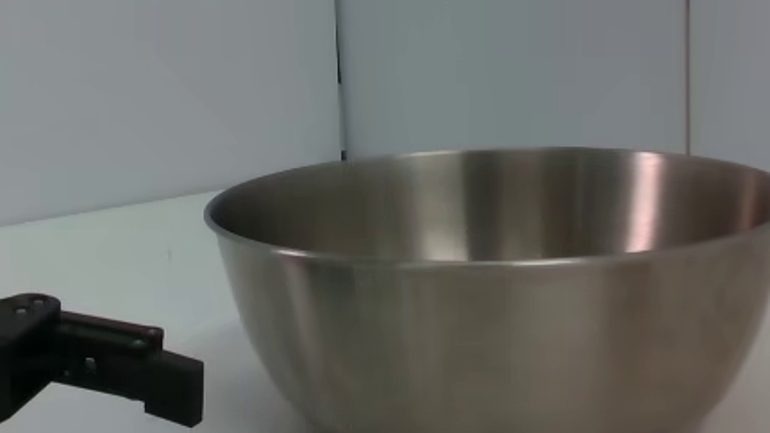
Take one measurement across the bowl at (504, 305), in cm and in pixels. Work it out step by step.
True span ≈ 18.1 cm
Edge pixels: (243, 322), (766, 305)
Span in the image = √((766 - 243)² + (322 - 305)²) = 523 px
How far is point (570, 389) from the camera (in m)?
0.341
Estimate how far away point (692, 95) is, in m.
0.681
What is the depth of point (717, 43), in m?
0.660
